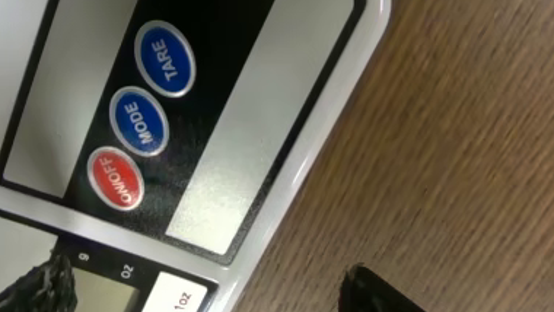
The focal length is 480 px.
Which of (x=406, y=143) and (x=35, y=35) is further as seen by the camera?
(x=406, y=143)

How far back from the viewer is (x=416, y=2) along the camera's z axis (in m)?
0.11

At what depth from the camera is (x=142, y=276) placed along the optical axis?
0.362 ft

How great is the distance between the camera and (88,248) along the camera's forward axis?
105 millimetres

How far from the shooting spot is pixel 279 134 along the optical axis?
0.10 metres

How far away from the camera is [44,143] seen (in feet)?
0.31

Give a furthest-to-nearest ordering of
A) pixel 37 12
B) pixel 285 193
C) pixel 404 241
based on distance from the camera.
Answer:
pixel 404 241 → pixel 285 193 → pixel 37 12

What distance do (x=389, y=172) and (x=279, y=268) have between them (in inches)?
1.53

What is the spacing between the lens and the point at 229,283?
0.375 ft

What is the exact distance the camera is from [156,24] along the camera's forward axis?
8.7 centimetres

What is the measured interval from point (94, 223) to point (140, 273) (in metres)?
0.02

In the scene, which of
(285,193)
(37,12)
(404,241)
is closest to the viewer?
(37,12)

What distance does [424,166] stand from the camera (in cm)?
12.2

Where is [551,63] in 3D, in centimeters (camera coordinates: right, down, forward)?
(6.2, -2.1, 11.4)

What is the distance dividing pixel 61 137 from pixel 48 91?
0.01 m

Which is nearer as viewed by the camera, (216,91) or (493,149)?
(216,91)

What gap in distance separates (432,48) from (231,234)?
62 mm

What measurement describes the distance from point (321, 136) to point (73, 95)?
5.2 cm

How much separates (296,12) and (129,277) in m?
0.07

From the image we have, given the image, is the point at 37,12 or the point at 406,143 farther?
the point at 406,143

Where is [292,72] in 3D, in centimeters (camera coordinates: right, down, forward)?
(0.3, -1.7, 9.6)

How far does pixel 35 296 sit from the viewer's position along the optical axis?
0.07m

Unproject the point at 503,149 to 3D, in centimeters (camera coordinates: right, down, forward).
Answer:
(5.4, -0.2, 12.2)
